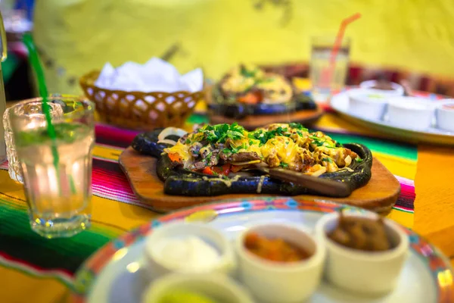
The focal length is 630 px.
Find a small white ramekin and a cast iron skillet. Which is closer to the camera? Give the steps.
Small white ramekin: at (185, 231), depth ≈ 58.4 cm
Cast iron skillet: at (240, 183), depth ≈ 70.1 cm
Depths: 58.4 < 70.1
Closer: small white ramekin
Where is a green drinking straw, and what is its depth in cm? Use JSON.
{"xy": [45, 103], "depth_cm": 60.2}
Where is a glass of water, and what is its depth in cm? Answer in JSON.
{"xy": [55, 163], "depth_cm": 61.9}
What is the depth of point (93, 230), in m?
0.658
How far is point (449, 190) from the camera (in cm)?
79.8
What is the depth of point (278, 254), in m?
0.560
